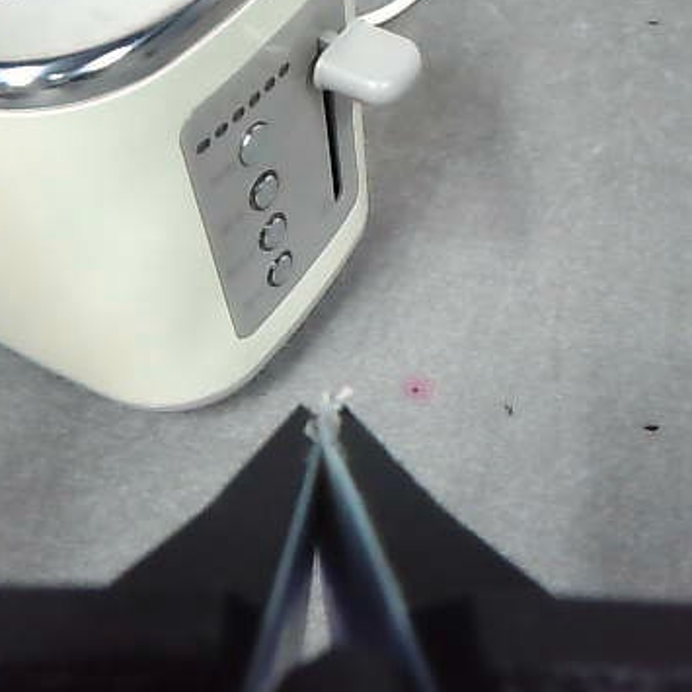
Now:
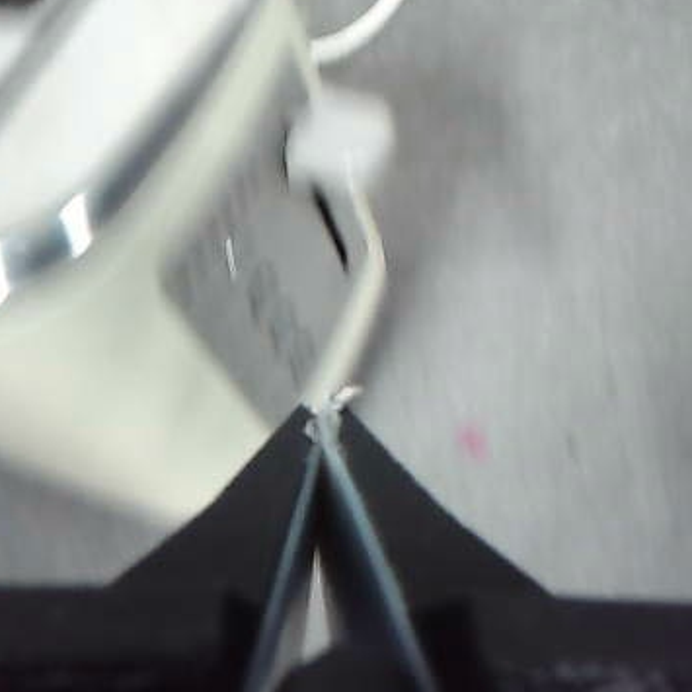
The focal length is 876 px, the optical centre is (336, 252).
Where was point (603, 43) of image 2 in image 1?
[601, 73]
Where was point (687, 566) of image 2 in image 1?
[598, 535]
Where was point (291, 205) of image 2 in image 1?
[307, 123]
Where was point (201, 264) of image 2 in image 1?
[219, 146]
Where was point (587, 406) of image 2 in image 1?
[531, 382]
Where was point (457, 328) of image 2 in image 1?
[422, 293]
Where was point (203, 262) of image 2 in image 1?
[221, 145]
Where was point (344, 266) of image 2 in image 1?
[336, 200]
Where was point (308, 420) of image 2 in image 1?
on the gripper
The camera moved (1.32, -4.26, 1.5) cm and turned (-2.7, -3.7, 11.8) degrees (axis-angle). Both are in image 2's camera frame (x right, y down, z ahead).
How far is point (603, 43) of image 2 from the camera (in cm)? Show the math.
Match in image 1: (601, 73)
Lens distortion: small
Corrected for the turn = (601, 73) rotated by (2.7, 3.7, -11.8) degrees = (619, -33)
Parallax in y = -33 - 43 = -76 px
Pixels from centre = -33 - 252 = -285 px
Depth = (focal length · move down - pixels from centre · move ahead) / parallax = (876 · (-4.26) - (-285) · 1.5) / (-76) = (-3731.76 - (-427.5)) / (-76) = -3304.26 / (-76) = 43.5 cm
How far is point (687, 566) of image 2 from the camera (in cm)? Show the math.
Match in image 1: (598, 535)
Lens distortion: small
Corrected for the turn = (598, 535) rotated by (2.7, 3.7, -11.8) degrees = (706, 431)
Parallax in y = 431 - 566 = -135 px
Pixels from centre = 431 - 252 = 179 px
Depth = (focal length · move down - pixels from centre · move ahead) / parallax = (876 · (-4.26) - 179 · 1.5) / (-135) = (-3731.76 - 268.5) / (-135) = -4000.26 / (-135) = 29.6 cm
